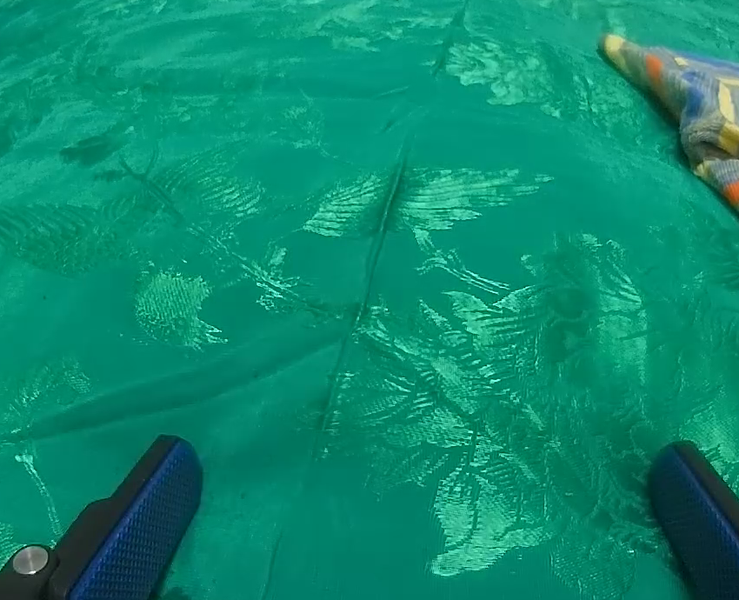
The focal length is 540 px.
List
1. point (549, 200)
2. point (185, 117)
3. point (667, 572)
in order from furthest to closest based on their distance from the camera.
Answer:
point (185, 117) → point (549, 200) → point (667, 572)

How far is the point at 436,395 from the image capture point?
0.11 m

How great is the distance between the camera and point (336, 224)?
0.485ft

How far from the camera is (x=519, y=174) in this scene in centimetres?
17.0

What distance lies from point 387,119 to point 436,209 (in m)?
0.06

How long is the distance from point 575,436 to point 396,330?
0.04 m

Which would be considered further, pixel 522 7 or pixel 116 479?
pixel 522 7

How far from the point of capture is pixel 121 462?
9.6 centimetres

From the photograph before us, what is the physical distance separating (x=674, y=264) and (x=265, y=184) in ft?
0.41

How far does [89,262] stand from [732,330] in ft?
0.58

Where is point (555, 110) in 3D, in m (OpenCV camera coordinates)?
(0.079, -0.082, 0.212)

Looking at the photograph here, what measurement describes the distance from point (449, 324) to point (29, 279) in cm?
11.4

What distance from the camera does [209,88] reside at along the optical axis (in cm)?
21.5

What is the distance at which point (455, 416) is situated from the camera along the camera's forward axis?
10.5cm

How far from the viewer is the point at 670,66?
22.6 centimetres

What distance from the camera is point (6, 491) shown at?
8.7 centimetres

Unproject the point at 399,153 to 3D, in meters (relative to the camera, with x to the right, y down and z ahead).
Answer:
(0.010, -0.049, 0.176)

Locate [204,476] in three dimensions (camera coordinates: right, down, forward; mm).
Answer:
(-32, 33, 96)

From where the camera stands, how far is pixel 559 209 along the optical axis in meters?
0.16

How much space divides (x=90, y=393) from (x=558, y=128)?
18.8cm

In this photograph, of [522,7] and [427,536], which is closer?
[427,536]

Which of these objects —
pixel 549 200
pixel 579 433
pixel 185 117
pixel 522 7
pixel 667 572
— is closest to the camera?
pixel 667 572

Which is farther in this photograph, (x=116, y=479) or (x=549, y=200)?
(x=549, y=200)
